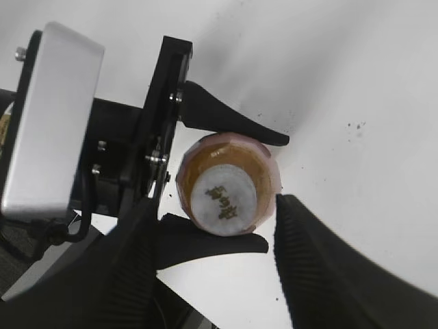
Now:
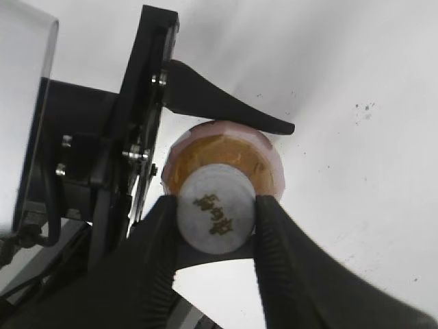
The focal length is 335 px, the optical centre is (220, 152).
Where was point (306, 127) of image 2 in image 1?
[304, 144]
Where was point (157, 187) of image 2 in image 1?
[166, 197]
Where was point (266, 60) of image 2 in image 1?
[267, 83]
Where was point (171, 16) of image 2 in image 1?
[186, 46]
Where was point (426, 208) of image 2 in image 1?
[416, 219]
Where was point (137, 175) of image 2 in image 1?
[154, 180]
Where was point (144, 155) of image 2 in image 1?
[163, 159]
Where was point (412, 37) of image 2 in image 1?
[398, 63]
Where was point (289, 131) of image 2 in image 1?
[285, 142]
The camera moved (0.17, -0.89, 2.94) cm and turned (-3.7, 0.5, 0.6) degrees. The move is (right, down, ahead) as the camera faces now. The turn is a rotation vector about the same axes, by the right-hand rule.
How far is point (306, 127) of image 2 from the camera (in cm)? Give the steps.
Same point in image 1: (304, 144)
Lens distortion: small
Corrected for the turn = (304, 144) rotated by (3.7, -0.5, -0.6) degrees = (301, 121)
Disparity in y = 121 - 127 = -6 px, too small to triangulate
Depth: about 31.9 cm
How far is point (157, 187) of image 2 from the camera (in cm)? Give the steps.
Same point in image 1: (166, 197)
Lens distortion: small
Corrected for the turn = (166, 197) rotated by (3.7, -0.5, -0.6) degrees = (164, 176)
Disparity in y = 176 - 187 = -11 px
Pixels from centre = 176 - 152 = 24 px
Depth = (focal length * move down - pixels from centre * move ahead) / disparity = (335 * (-0.89) - 24 * 2.94) / (-11) = (-298.15 - 70.56) / (-11) = -368.71 / (-11) = 33.5 cm
